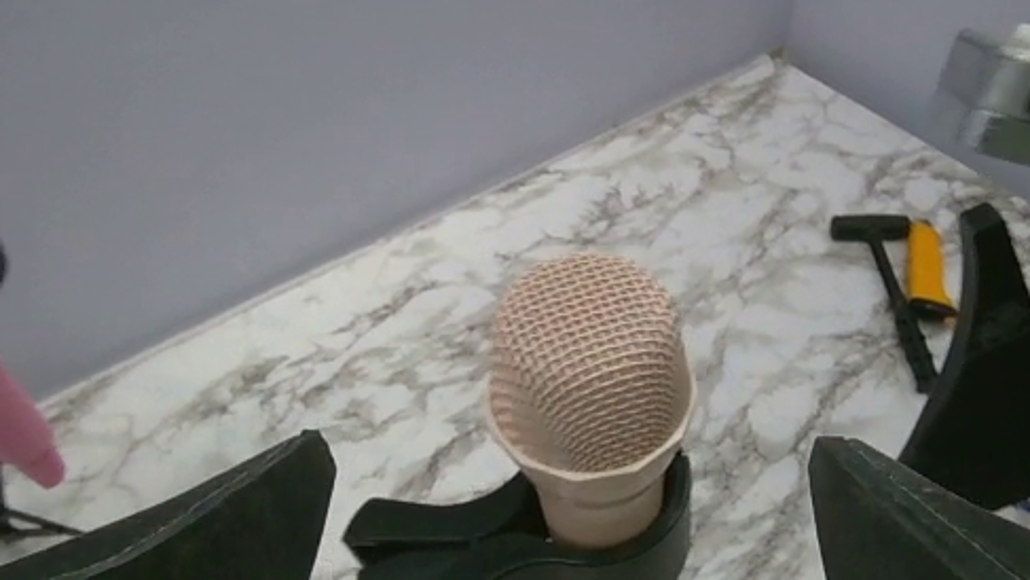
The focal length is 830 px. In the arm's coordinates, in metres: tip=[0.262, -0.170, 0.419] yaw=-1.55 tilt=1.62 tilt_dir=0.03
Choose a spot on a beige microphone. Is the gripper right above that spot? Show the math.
Beige microphone: at (589, 369)
Spot straight below the gripper: below the image
Error right in the image ≈ 0.002 m
Error up in the image ≈ 0.026 m
Image right, in the arm's axes = (cos(yaw), sin(yaw)) = (cos(-1.55), sin(-1.55)) = (0.021, -1.000)
Image up, in the arm's axes = (-sin(yaw), cos(yaw)) = (1.000, 0.021)
Move = error right · image right + error up · image up = 0.002 · (0.021, -1.000) + 0.026 · (1.000, 0.021) = (0.026, -0.001) m
New position = tip + move = (0.262, -0.170) + (0.026, -0.001) = (0.288, -0.171) m
Distance to move = √(0.026² + (-0.001)²) = 0.026 m
Lined up (within 0.02 m)? 0.026 ≥ 0.02, so no
